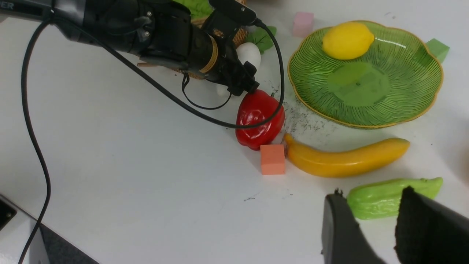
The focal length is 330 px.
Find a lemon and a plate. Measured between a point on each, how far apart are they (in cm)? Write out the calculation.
Lemon: pixel (349, 39), depth ≈ 58.8 cm
Plate: pixel (373, 91), depth ≈ 58.4 cm
Difference across the image ≈ 10.1 cm
Depth difference = 58.8 - 58.4 = 0.4 cm
Total distance = √(difference across the image² + depth difference²) = √(10.1² + 0.4²) = 10.1 cm
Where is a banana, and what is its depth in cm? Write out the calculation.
Position in the image: (354, 162)
Edge pixels: (287, 154), (397, 159)
Apparent size = √((397 - 287)² + (159 - 154)²) = 110 px
Physical size ≈ 16.0 cm
Distance = focal length × physical size / apparent size = 330 × 16.0 / 110 = 48.0 cm
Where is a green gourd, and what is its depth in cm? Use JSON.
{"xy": [373, 199], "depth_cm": 43.0}
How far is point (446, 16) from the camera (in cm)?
67.0
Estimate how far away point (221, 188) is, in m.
0.52
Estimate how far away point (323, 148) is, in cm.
53.3
